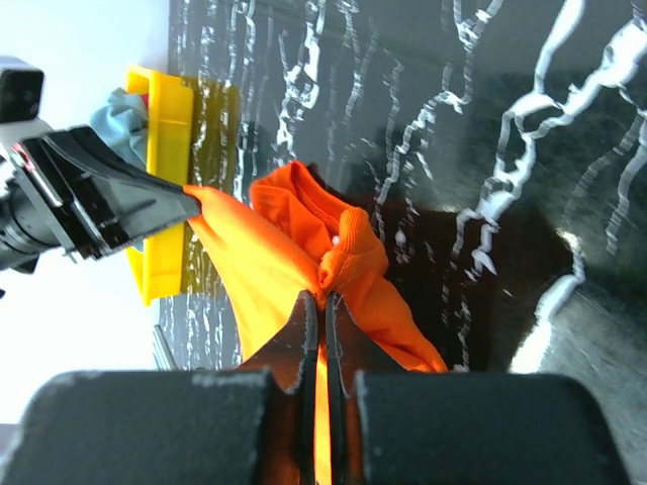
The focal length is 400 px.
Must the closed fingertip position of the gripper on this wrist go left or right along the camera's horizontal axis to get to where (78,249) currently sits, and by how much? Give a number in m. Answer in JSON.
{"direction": "left", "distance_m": 0.185}

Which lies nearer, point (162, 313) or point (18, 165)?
point (18, 165)

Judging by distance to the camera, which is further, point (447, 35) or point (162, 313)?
point (162, 313)

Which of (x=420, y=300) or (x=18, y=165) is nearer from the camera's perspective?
(x=420, y=300)

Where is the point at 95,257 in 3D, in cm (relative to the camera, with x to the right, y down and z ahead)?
(-18.1, 0.8, 30.7)

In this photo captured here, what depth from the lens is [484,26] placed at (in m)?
0.184

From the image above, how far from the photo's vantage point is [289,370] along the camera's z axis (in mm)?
76

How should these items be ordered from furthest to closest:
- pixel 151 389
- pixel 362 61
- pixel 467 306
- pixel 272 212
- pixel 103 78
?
pixel 103 78, pixel 272 212, pixel 362 61, pixel 467 306, pixel 151 389

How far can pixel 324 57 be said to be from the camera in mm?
296

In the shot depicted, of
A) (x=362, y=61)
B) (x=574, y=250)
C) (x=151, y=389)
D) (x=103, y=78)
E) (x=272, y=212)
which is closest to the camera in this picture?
(x=151, y=389)

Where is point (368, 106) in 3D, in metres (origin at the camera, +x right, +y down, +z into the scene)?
(0.026, -0.091, 0.256)

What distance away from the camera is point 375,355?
8.6 centimetres

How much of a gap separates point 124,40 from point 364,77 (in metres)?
0.655

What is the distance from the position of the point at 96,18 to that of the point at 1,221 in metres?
0.551

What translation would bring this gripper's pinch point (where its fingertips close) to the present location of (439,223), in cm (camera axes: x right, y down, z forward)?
(6.1, -3.2, 6.2)

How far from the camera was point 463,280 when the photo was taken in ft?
0.655

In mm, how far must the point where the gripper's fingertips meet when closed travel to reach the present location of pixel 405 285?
97

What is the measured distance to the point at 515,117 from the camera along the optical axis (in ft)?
0.570

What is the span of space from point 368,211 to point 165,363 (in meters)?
0.743

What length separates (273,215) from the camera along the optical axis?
1.010ft

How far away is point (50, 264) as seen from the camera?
0.780m

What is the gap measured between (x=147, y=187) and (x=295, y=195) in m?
0.113

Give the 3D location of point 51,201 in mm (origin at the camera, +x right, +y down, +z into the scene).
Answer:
(-202, -33, 286)

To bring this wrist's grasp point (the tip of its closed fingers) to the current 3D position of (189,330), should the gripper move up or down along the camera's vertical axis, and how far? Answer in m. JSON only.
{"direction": "down", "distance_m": 0.121}

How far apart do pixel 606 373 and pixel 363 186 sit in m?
0.166

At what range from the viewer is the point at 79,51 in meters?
0.683

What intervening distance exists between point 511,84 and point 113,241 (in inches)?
11.41
